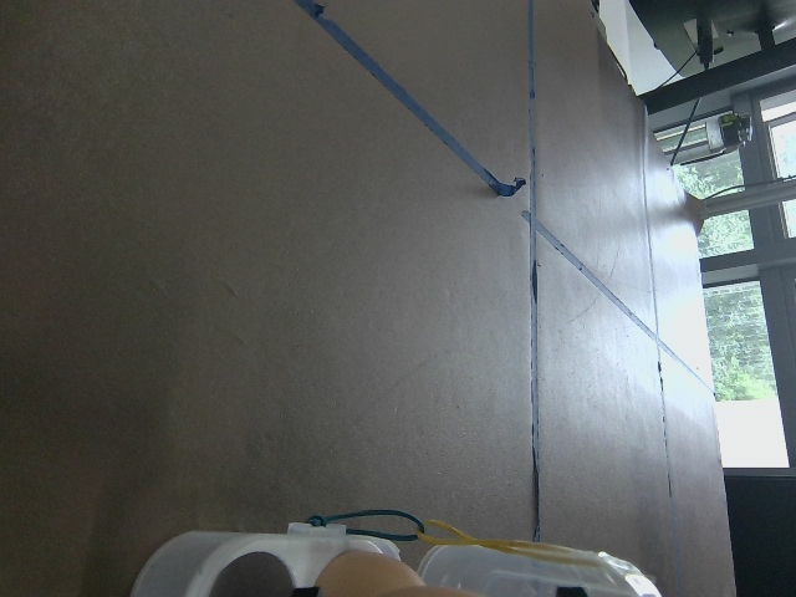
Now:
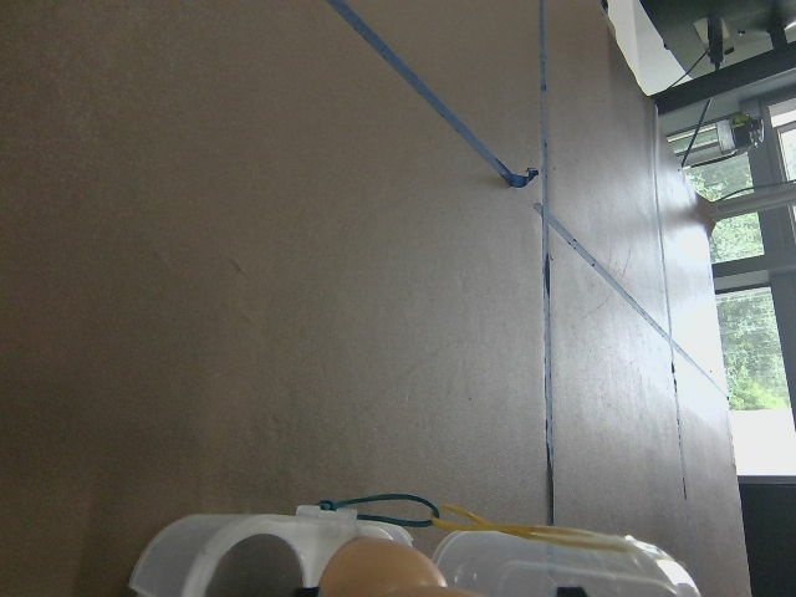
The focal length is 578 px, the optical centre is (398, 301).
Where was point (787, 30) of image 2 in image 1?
[775, 31]
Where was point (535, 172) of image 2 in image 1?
[522, 181]
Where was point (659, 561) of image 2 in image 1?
[628, 576]
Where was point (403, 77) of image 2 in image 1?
[392, 93]
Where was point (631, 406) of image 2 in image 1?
[617, 406]
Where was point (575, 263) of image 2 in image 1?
[562, 268]
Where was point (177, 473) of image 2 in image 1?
[173, 492]
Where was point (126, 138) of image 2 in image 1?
[122, 170]
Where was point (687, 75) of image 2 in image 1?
[677, 74]
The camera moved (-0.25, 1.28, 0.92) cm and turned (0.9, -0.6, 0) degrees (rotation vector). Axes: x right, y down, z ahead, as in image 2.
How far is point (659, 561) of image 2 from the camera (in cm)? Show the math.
Match in image 1: (628, 576)
Lens distortion: small
Corrected for the turn = (628, 576) rotated by (-0.9, 0.6, 0) degrees = (637, 588)
Shift in y = 588 − 561 = 27 px
Pixels from centre = 588 − 301 = 287 px
Depth = (focal length × move down − pixels from centre × move ahead) ÷ shift = (578 × 1.28 − 287 × 0.92) ÷ 27 = (739.84 − 264.04) ÷ 27 = 475.8 ÷ 27 = 17.6 cm
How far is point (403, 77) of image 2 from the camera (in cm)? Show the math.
Match in image 1: (392, 93)
Lens distortion: small
Corrected for the turn = (392, 93) rotated by (-0.9, 0.6, 0) degrees = (398, 103)
Shift in y = 103 − 77 = 26 px
Pixels from centre = 103 − 301 = -198 px
Depth = (focal length × move down − pixels from centre × move ahead) ÷ shift = (578 × 1.28 − (-198) × 0.92) ÷ 26 = (739.84 − (-182.16)) ÷ 26 = 922 ÷ 26 = 35.5 cm
